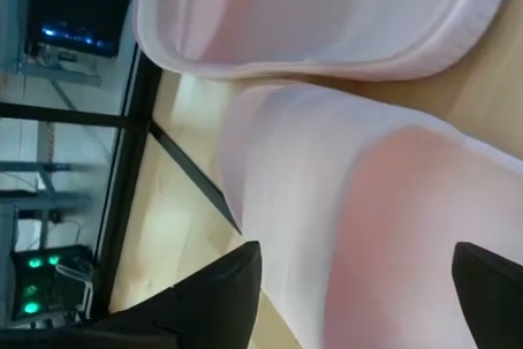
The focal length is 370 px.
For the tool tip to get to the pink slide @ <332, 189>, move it 0 cm to the left, 2 cm up and 2 cm forward.
